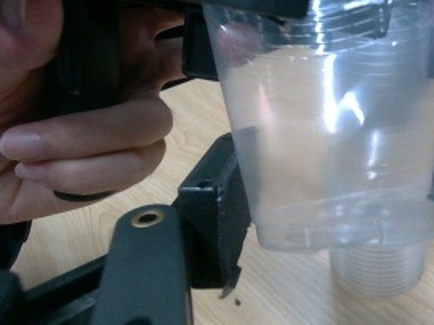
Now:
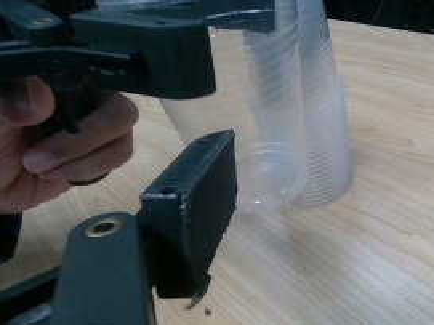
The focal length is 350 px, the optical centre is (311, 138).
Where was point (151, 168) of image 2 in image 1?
hidden
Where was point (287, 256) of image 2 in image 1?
out of view
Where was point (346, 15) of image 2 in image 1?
hidden
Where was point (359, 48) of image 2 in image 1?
hidden
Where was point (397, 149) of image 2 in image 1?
out of view
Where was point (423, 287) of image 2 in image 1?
out of view
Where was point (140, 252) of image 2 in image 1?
on the gripper
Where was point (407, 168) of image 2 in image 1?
out of view
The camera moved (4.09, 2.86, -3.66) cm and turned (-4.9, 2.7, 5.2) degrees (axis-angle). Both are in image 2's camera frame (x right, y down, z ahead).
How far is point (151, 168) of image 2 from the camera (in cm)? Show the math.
Match in image 1: hidden, so can't triangulate
Depth by eye: about 35.1 cm
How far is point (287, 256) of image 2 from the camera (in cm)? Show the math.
Match in image 1: out of view, so can't triangulate
Depth by eye: about 24.9 cm
